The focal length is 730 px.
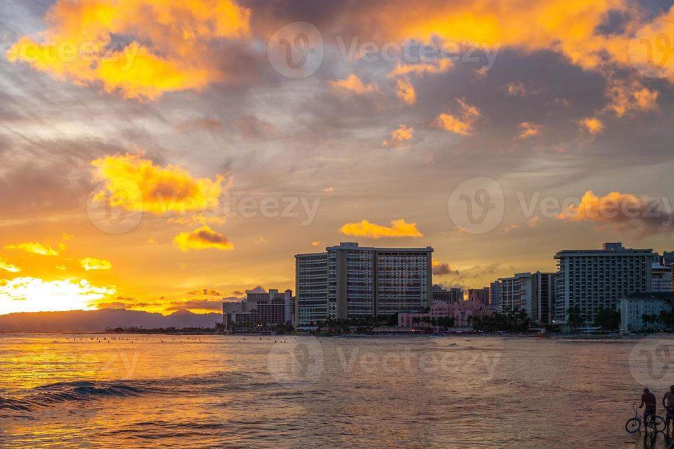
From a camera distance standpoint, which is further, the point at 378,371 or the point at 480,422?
the point at 378,371

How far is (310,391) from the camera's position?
1862 inches

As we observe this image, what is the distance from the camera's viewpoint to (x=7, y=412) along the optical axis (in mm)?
38781

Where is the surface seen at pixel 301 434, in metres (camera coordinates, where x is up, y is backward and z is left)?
(-8.06, -28.04, 1.36)

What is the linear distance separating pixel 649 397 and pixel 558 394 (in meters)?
19.9

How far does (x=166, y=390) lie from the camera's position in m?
51.5

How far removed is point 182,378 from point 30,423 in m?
28.6

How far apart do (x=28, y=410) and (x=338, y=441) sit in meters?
21.7

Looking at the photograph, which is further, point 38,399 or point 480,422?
point 38,399

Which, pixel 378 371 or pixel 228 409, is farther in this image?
pixel 378 371

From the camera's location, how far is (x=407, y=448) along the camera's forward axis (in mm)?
24547

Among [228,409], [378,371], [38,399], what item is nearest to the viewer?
[228,409]

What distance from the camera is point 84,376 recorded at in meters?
67.2

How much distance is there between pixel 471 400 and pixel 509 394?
194 inches

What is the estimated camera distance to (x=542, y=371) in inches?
2647

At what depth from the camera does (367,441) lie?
26.2 metres

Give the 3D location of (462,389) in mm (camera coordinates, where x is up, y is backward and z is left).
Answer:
(-10844, -47898, -8214)

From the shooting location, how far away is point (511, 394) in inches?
1749

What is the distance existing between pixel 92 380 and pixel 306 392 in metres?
23.6

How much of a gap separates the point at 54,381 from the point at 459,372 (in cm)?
3510

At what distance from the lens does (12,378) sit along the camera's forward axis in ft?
220

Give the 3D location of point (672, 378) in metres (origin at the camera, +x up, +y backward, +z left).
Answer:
(-11.89, -56.11, -25.83)

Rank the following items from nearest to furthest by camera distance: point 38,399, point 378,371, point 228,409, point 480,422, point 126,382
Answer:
point 480,422
point 228,409
point 38,399
point 126,382
point 378,371
